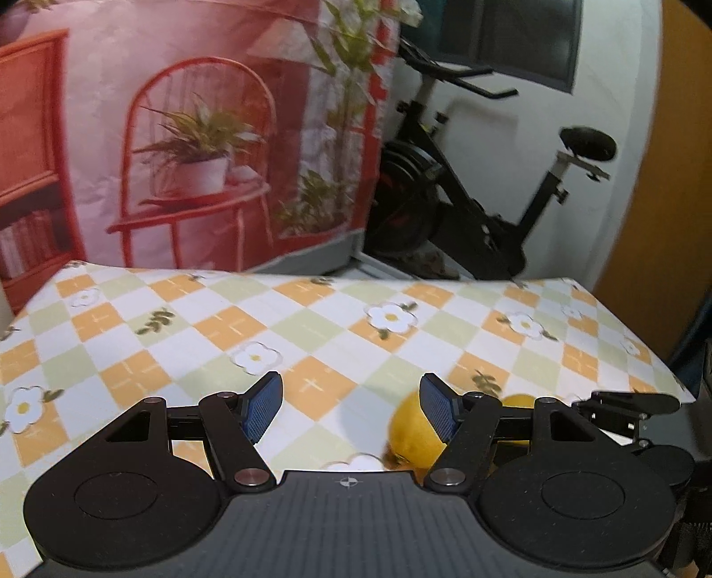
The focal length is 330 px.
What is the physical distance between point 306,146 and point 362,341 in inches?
30.86

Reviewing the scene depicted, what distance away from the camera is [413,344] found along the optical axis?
338 millimetres

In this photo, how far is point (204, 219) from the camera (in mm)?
766

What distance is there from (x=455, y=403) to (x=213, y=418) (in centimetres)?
7.8

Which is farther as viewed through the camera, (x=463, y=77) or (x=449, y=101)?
(x=449, y=101)

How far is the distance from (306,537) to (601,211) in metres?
1.475

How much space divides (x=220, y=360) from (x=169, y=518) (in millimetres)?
254

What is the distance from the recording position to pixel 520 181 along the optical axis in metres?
1.202

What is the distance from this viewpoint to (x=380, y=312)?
37.9 centimetres

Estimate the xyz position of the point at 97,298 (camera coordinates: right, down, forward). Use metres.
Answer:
(-0.309, -0.003, 0.323)

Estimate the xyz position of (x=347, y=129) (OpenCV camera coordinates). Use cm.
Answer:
(-0.8, -57.0, 100.6)

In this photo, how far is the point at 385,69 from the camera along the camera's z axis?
3.201ft

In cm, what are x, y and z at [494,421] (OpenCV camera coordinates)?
(4.1, 3.4, 8.3)

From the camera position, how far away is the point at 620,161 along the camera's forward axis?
0.892 meters

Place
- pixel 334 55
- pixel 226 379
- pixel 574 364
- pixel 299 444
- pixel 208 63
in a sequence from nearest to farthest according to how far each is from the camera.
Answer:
1. pixel 299 444
2. pixel 226 379
3. pixel 574 364
4. pixel 208 63
5. pixel 334 55

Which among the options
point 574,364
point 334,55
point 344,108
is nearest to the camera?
point 574,364

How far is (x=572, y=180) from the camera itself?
1067 millimetres

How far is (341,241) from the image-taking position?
4.156 ft

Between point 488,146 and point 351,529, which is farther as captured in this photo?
point 488,146

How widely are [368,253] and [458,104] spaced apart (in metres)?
0.814

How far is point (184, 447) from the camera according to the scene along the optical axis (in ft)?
0.662

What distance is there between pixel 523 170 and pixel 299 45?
994 millimetres

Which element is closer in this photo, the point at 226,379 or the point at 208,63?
the point at 226,379
